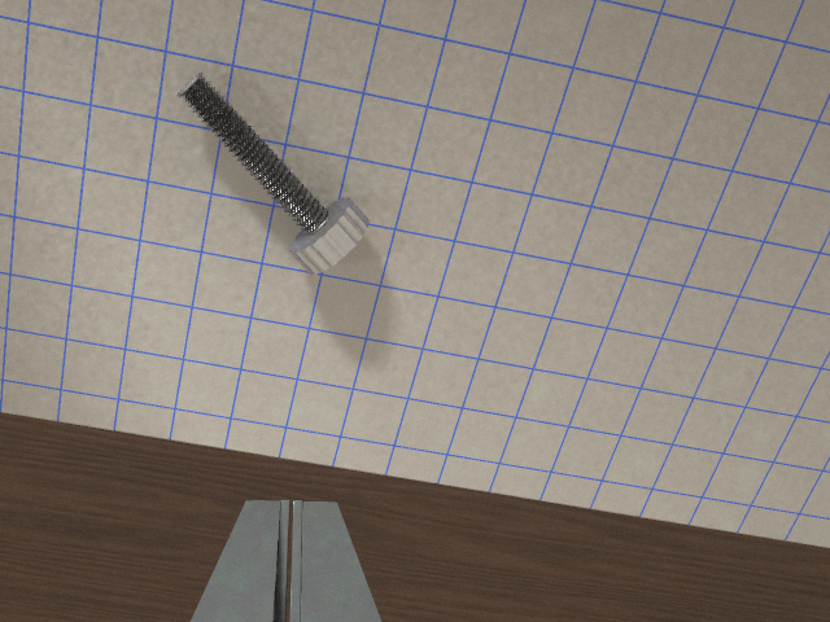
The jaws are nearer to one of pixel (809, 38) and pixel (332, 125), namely pixel (332, 125).
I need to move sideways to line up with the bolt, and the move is 0.7 cm right.
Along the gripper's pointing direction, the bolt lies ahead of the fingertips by 23.2 cm.
